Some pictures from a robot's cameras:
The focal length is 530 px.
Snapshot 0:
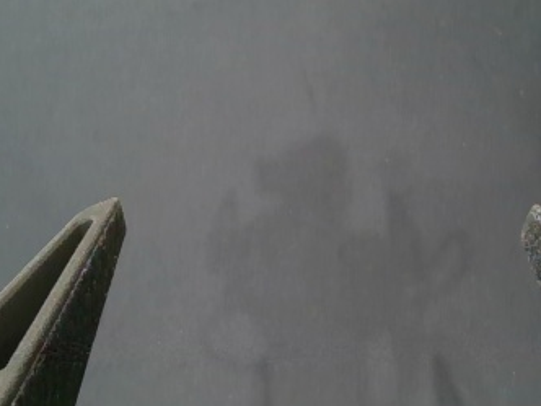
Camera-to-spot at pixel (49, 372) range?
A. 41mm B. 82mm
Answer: B.
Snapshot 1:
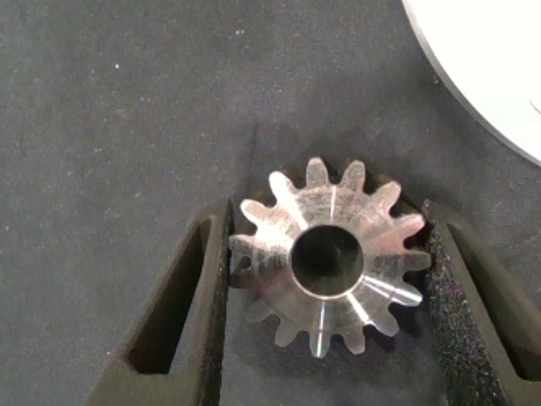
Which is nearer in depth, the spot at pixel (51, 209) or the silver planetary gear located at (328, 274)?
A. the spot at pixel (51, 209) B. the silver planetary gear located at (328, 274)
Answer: B.
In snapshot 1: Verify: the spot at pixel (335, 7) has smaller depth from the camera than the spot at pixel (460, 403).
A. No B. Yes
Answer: A.
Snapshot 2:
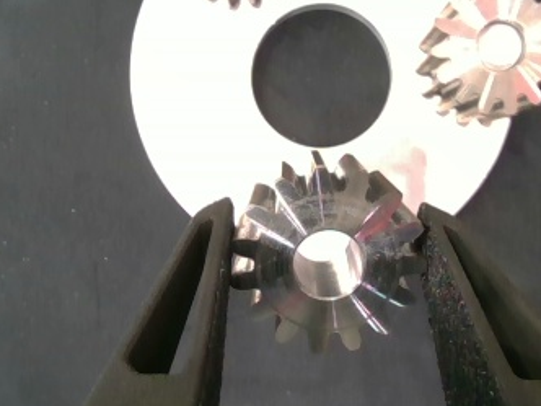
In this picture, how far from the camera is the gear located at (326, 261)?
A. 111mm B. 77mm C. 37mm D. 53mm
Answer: A.
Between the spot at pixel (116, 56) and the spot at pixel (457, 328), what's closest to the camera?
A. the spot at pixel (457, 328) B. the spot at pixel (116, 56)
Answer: A.
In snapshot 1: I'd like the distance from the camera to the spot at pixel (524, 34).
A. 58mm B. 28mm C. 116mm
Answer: C.
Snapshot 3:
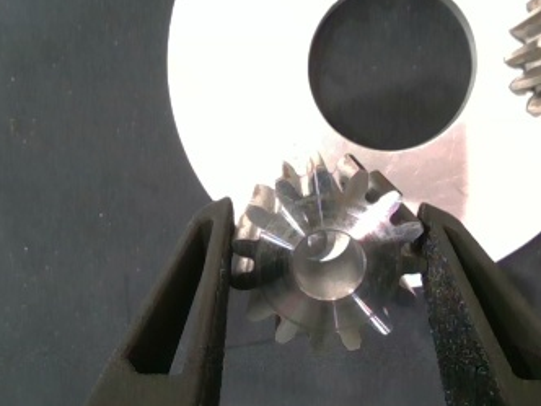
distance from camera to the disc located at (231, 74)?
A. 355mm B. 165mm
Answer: B.
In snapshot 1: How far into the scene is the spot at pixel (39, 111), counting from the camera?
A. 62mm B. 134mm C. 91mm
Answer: B.
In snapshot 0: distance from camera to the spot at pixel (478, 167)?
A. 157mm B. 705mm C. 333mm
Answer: C.
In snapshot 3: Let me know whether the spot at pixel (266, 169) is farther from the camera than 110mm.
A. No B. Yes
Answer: B.
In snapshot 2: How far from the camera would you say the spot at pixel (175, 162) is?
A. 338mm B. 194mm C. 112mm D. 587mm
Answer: B.
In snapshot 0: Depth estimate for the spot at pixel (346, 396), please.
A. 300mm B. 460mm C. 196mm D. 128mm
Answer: A.
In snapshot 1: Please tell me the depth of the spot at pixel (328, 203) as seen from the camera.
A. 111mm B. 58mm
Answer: A.
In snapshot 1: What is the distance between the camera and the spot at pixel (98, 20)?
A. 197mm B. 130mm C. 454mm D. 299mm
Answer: B.
